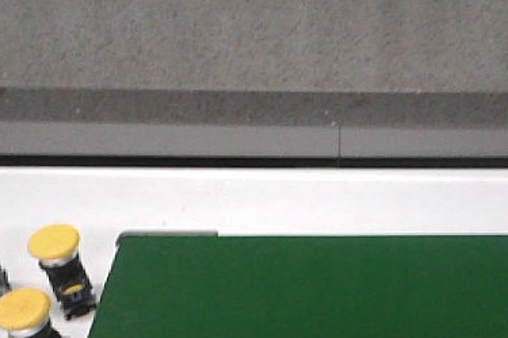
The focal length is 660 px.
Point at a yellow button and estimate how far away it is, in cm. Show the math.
Position in the image: (56, 241)
Endpoints: (29, 242), (79, 242)
Apparent span = 79 - 29 = 50 px
Real span ~ 3.7 cm
Depth = focal length * real span / apparent span = 660 * 3.7 / 50 = 48.8 cm
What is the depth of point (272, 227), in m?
0.62
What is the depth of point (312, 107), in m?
0.64
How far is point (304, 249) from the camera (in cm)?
50.5
